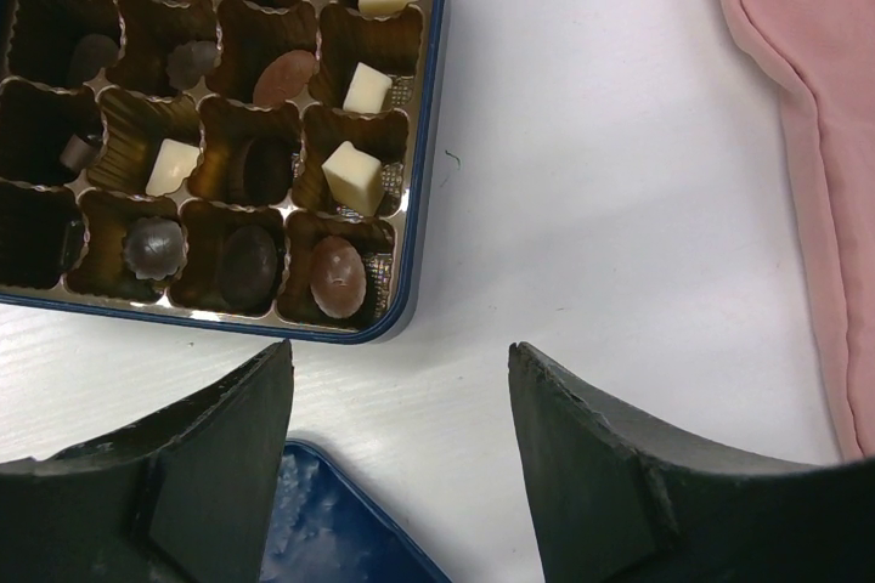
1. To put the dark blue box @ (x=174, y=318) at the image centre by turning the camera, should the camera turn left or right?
left
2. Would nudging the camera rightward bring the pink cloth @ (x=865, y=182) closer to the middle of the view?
yes
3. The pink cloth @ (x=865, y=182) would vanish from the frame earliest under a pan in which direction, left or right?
left
